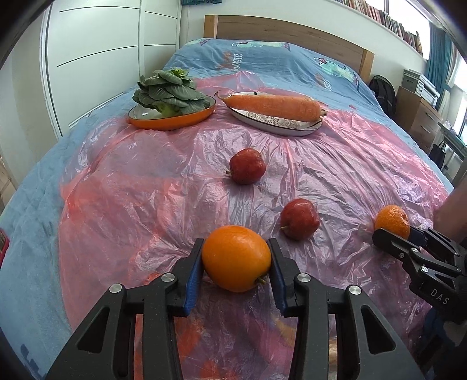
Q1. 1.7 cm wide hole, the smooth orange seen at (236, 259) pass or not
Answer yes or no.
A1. no

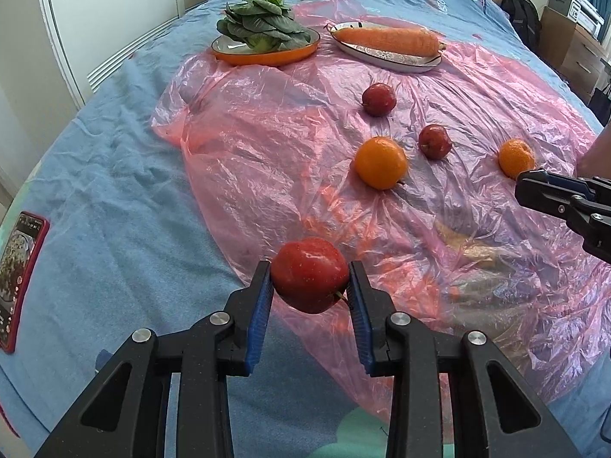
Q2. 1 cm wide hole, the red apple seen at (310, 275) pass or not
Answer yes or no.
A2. no

